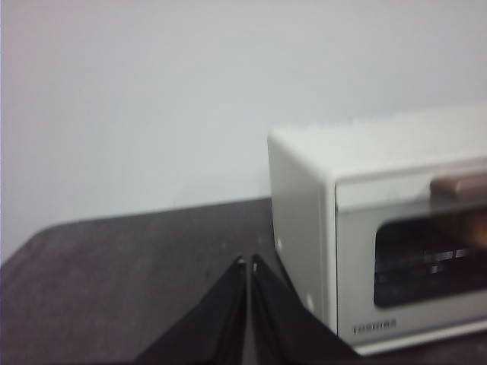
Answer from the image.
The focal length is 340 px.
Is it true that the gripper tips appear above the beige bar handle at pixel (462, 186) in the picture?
No
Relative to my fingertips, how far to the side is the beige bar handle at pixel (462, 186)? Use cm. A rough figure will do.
Right: 15 cm
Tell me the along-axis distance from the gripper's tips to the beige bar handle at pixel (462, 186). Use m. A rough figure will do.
Approx. 0.11 m
